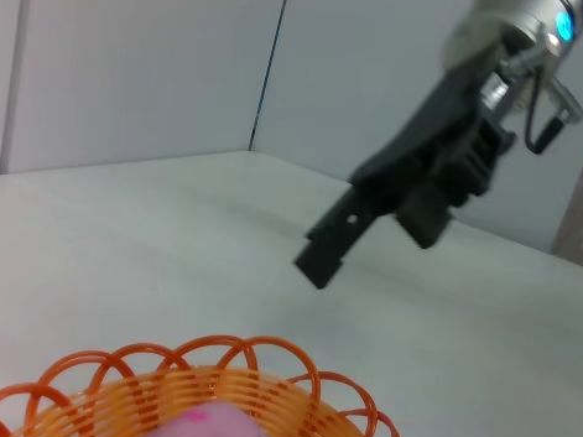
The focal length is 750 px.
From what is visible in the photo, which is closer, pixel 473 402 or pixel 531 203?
pixel 473 402

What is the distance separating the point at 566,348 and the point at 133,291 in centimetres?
29.1

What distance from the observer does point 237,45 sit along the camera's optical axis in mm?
768

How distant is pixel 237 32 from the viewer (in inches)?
29.97

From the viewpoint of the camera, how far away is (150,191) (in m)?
0.623

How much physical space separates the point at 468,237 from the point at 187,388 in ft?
1.624

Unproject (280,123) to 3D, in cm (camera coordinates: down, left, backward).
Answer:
(-10.7, 1.2, -85.5)

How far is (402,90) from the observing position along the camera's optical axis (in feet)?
2.604

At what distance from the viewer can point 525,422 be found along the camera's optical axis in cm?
39.3

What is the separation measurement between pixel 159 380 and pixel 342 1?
60.2cm

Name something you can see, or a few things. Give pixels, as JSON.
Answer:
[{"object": "basket", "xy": [290, 353]}]

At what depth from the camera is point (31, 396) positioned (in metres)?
0.247

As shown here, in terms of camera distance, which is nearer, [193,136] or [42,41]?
[42,41]

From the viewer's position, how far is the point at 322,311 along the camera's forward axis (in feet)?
1.540

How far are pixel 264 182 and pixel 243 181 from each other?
0.028m

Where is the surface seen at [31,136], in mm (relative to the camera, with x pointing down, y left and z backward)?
(-61, 196, -580)

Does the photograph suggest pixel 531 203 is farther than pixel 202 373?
Yes

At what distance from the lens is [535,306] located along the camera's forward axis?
1.908ft
